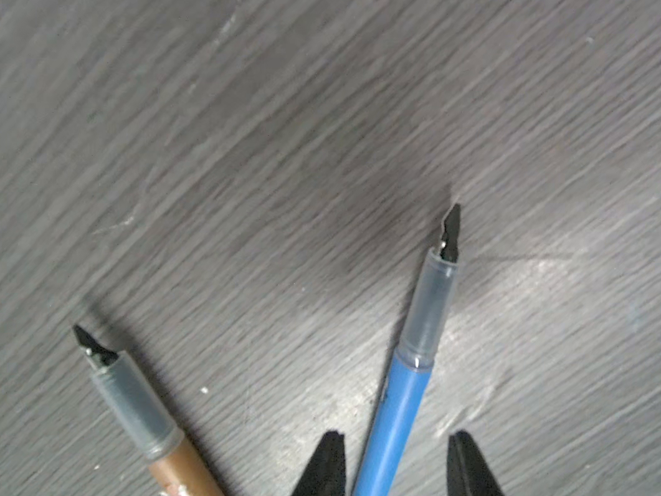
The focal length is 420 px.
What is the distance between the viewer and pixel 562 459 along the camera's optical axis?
130 millimetres

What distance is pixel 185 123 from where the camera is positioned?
0.114 m

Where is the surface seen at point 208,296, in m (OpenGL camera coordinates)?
(-0.034, -0.012, -0.130)

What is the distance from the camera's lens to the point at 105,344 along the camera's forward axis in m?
0.141

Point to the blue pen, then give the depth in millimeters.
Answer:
(396, 417), 123 millimeters

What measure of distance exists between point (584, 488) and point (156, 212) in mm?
156

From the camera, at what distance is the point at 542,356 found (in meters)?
0.119

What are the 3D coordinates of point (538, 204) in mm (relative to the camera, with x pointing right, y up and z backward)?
(56, 11, -105)

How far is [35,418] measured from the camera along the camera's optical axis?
6.09 inches

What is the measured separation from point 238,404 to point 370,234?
0.219 feet

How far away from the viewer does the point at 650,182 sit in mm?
98

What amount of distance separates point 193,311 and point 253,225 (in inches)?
1.24

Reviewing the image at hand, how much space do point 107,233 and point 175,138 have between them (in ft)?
0.110

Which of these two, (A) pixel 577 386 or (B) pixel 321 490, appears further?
(A) pixel 577 386

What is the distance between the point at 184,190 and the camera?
12.0cm

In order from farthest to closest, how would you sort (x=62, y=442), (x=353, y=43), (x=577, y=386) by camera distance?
(x=62, y=442) → (x=577, y=386) → (x=353, y=43)

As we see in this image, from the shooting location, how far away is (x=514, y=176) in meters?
0.104

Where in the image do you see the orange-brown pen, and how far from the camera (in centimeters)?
(189,487), 14.2 centimeters

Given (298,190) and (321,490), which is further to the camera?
(298,190)
